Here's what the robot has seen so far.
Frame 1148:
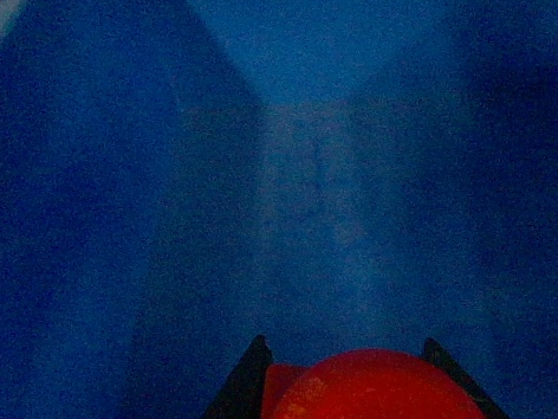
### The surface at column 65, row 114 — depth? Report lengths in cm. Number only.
24.7

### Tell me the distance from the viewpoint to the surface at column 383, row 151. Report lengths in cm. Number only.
37.7

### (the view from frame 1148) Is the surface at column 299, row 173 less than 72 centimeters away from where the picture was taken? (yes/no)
Yes

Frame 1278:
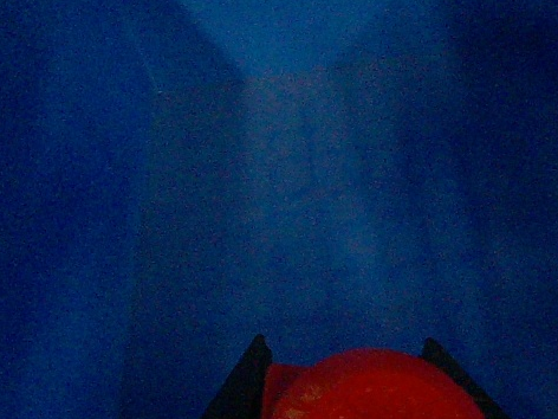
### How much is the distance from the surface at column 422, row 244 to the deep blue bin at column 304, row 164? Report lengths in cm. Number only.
10.2

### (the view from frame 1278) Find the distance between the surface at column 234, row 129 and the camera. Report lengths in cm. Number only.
36.6

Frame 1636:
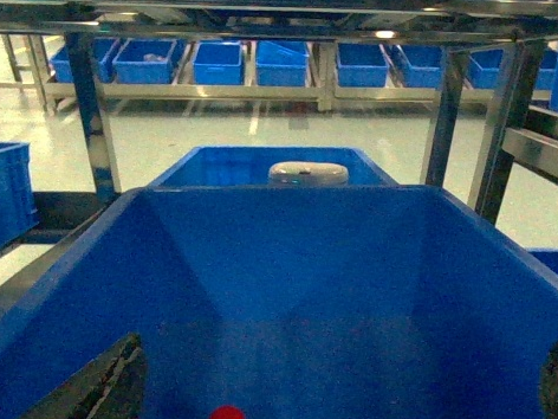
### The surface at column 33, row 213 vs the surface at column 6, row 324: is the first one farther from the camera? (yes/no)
Yes

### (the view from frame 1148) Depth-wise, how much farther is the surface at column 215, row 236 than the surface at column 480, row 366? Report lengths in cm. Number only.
7.7

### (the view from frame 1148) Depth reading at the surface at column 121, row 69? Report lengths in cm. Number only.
31.1

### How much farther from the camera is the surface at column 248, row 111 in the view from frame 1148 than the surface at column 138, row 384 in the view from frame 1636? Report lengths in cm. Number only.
32.4

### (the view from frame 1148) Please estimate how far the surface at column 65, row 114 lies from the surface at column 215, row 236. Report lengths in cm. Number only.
13.1

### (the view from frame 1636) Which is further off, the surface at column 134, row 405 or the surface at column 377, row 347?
surface at column 377, row 347

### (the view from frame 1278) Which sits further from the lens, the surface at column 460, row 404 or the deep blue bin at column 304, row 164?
deep blue bin at column 304, row 164

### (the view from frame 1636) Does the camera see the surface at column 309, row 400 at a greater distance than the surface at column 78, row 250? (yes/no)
Yes

